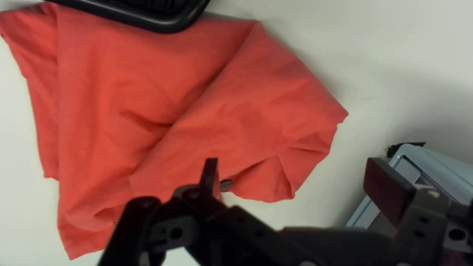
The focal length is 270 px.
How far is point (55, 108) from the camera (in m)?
0.272
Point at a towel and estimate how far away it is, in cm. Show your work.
Pixel: (153, 102)
Endpoints: (37, 135), (301, 62)
Size in the image = √((301 - 37)² + (135 - 62)²) = 274 px
Real size ≈ 27.9 cm
Distance from the camera = focal length · real size / size in the image = 270 · 27.9 / 274 = 27.5 cm
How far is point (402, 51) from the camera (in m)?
0.275
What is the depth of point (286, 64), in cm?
23.5
